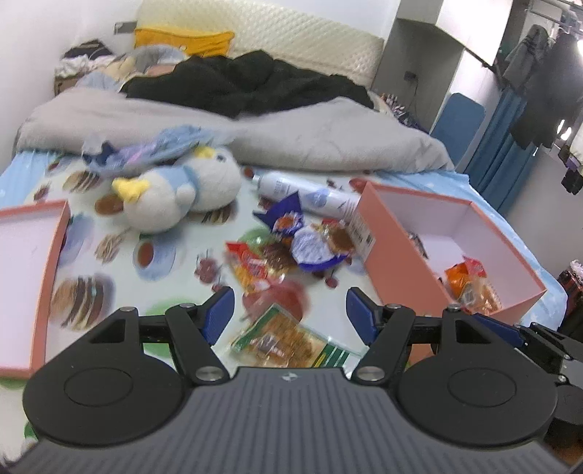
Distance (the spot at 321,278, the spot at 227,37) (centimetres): 166.2
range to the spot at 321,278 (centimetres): 43.0
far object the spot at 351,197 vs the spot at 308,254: spot at 351,197
